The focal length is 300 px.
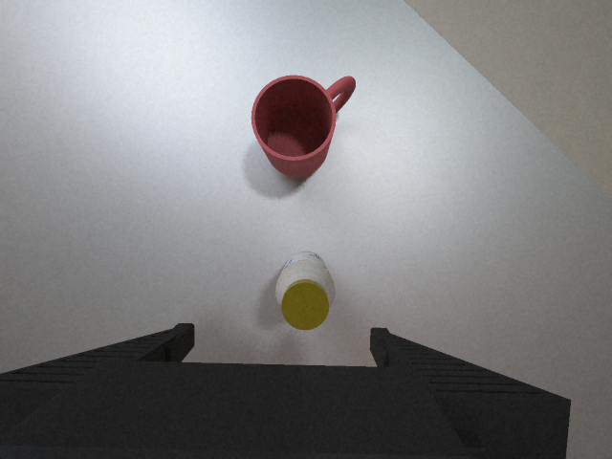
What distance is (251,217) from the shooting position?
0.328m

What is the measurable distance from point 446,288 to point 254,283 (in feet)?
0.687

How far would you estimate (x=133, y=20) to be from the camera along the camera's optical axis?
32.5cm

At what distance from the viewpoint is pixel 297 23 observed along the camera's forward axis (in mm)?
325

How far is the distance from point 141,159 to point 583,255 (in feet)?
1.622

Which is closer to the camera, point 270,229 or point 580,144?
point 270,229

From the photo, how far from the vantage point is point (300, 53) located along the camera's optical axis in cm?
32.5

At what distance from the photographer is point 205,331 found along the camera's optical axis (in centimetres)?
32.9

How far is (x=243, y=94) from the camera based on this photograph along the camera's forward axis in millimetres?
326

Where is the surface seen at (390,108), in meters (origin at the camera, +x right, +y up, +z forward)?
(0.092, 0.131, 0.326)

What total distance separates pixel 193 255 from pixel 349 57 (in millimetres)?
274

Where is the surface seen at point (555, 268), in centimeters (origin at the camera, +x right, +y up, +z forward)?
(27.2, -4.2, 32.8)

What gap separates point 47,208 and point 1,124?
10.4 centimetres

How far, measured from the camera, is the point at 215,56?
0.325m

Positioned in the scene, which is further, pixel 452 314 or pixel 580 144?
pixel 580 144

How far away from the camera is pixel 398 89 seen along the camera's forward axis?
0.326m
